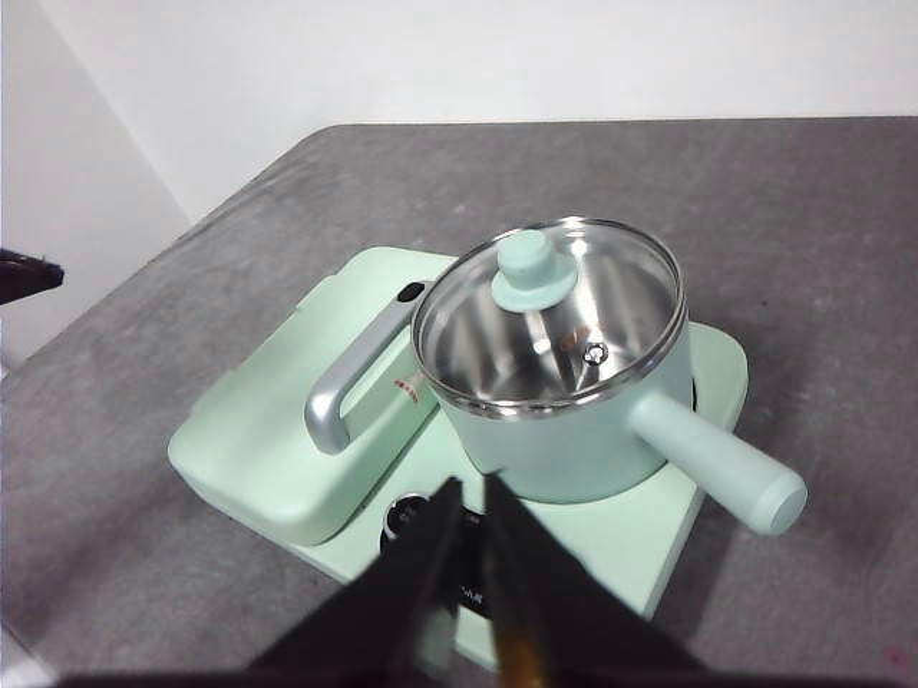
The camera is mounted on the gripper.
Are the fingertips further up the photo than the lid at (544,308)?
No
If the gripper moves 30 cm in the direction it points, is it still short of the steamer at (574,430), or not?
No
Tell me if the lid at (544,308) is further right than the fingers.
Yes
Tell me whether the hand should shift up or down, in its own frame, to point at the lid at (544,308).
down
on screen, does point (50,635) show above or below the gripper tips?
Below
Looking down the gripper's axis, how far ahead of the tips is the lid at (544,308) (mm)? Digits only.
232
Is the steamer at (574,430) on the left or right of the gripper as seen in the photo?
right
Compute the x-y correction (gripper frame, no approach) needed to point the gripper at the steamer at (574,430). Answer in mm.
52 to the right and 88 down
